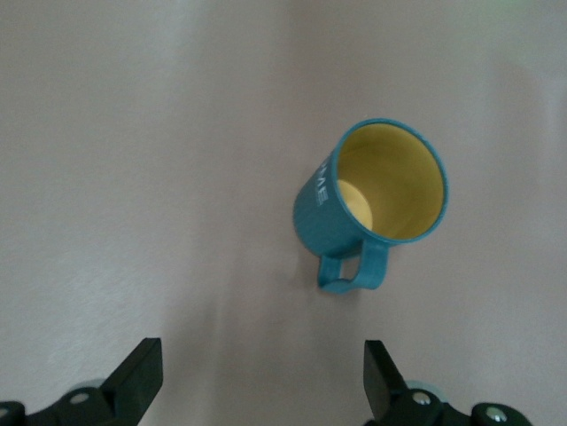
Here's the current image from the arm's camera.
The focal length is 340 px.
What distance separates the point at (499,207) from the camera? Approximately 35.0cm.
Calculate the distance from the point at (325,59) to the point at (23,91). They're about 25.9cm apart.
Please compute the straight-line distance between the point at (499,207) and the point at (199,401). Close to 33.0cm.
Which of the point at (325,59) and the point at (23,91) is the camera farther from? It would be the point at (325,59).
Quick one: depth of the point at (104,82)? Its depth is about 27.2cm.
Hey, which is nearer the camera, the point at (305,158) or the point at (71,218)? The nearer one is the point at (71,218).
